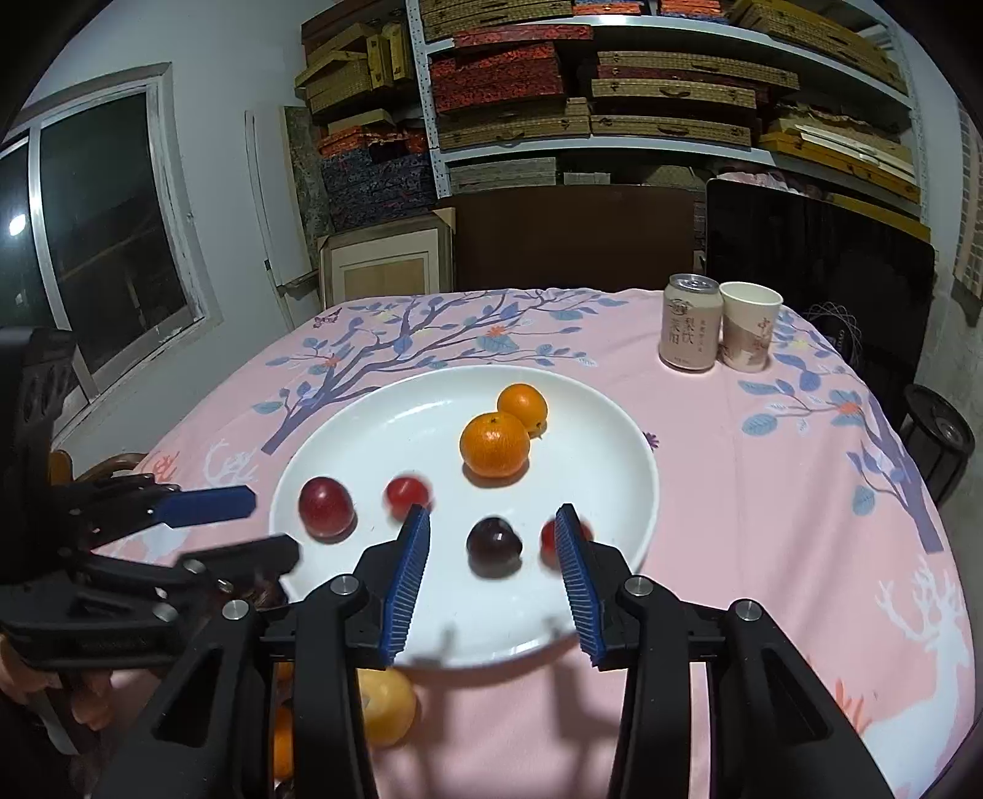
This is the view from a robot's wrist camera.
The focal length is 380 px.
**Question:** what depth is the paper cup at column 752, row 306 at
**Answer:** 29.4 cm.

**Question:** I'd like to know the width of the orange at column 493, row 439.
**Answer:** 4.7 cm.

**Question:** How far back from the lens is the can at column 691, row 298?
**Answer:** 31.5 cm.

